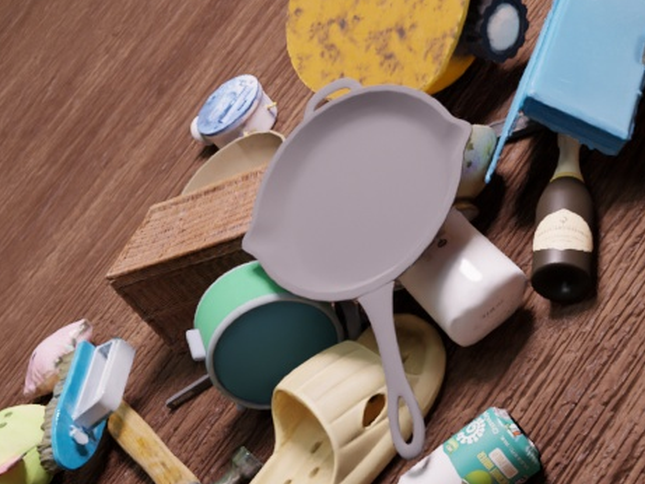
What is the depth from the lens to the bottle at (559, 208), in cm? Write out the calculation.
Edge pixels: (563, 135), (562, 304)
Real span across the line of sight ≈ 13.7 cm
Span in the image = √((563 - 562)² + (304 - 135)²) = 169 px
Focal length ≈ 1280 px
Depth = focal length · real span / span in the image = 1280 · 13.7 / 169 = 103.8 cm
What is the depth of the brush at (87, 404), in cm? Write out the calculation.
Edge pixels: (113, 338), (56, 470)
Real span across the line of sight ≈ 13.8 cm
Span in the image = √((113 - 56)² + (470 - 338)²) = 144 px
Depth = focal length · real span / span in the image = 1280 · 13.8 / 144 = 122.7 cm
